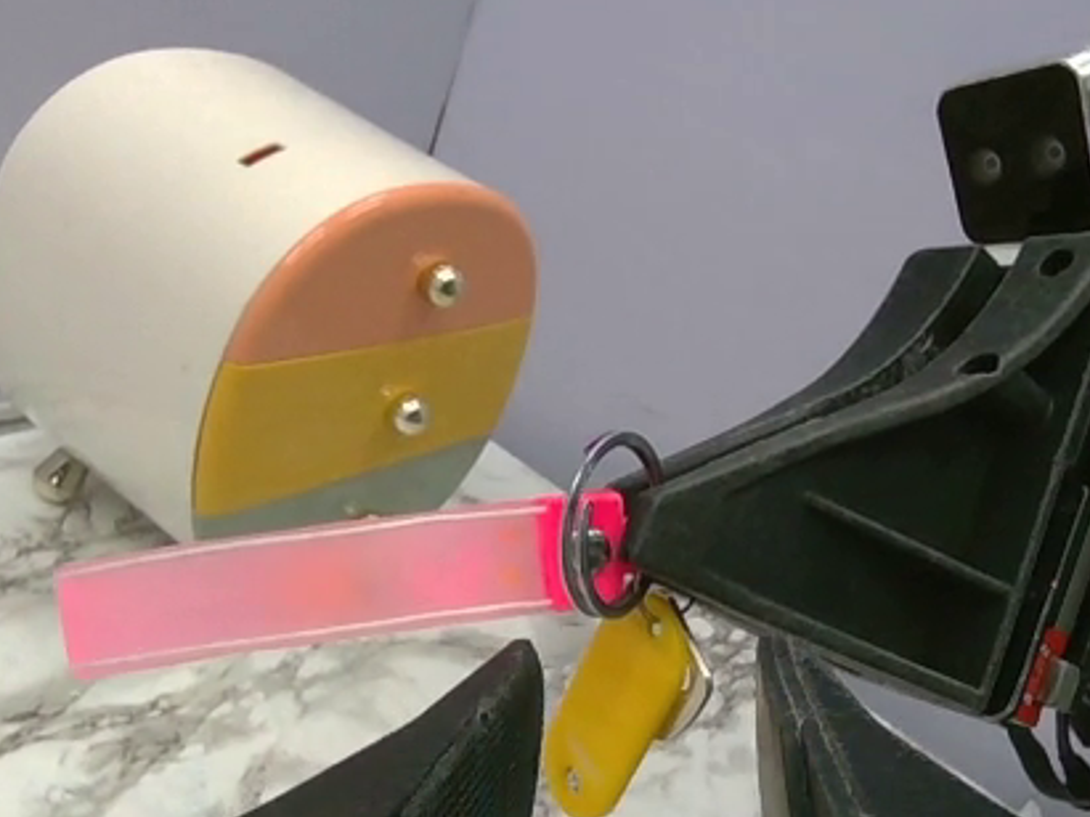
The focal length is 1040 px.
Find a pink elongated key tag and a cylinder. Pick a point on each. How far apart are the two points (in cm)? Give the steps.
Pink elongated key tag: pixel (457, 566), depth: about 16.1 cm
Cylinder: pixel (255, 309), depth: about 43.7 cm
Offset across the image: about 18.0 cm
Depth offset = 43.7 - 16.1 = 27.6 cm
Distance = sqrt(offset across the image^2 + depth offset^2) = sqrt(18.0^2 + 27.6^2) = 33.0 cm
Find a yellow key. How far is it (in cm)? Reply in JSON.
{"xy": [640, 691], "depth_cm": 17.7}
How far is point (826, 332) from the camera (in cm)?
74.1
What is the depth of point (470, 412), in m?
0.614
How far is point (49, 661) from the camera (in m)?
0.495
